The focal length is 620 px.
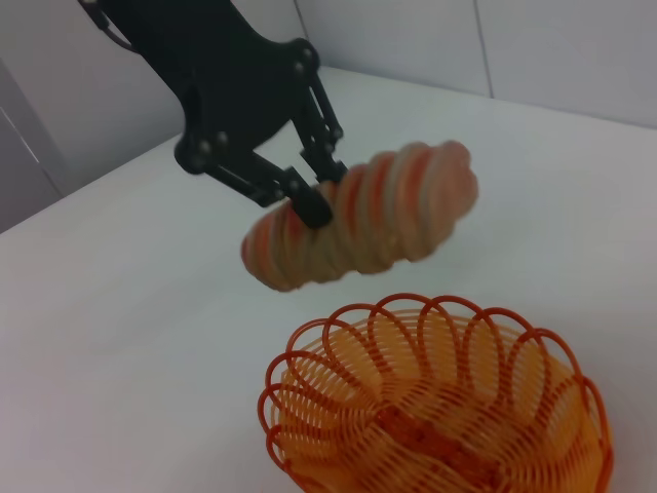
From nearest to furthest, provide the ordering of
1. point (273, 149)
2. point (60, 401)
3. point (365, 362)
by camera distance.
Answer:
1. point (365, 362)
2. point (60, 401)
3. point (273, 149)

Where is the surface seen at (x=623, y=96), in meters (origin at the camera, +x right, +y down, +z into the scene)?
(0.246, -0.130, 0.535)

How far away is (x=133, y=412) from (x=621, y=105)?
47.2 centimetres

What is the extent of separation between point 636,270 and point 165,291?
40.1cm

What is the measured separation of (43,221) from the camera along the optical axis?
2.786 ft

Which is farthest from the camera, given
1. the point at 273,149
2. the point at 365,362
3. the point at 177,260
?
the point at 273,149

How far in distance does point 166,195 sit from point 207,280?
23.7 centimetres

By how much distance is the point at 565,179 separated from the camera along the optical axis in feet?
1.69

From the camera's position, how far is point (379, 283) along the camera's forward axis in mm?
486

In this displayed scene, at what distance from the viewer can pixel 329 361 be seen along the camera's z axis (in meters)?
0.39

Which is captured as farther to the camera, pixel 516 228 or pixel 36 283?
pixel 36 283

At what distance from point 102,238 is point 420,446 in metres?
0.52

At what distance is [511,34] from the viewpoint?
60.1 centimetres

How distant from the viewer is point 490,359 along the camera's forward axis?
0.37 meters

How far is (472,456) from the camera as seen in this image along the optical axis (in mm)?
335

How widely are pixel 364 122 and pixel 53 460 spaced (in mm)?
485

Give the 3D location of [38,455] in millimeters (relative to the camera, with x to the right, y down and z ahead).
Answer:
(-219, 153, 462)

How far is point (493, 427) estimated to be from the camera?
34.4cm

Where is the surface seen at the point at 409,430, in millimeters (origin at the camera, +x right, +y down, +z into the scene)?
(43, 106, 363)

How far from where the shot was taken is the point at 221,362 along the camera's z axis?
47.6 centimetres

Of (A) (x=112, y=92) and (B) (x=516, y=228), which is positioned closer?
(B) (x=516, y=228)

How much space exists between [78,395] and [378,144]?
39.0 cm

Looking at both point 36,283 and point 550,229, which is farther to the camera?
point 36,283
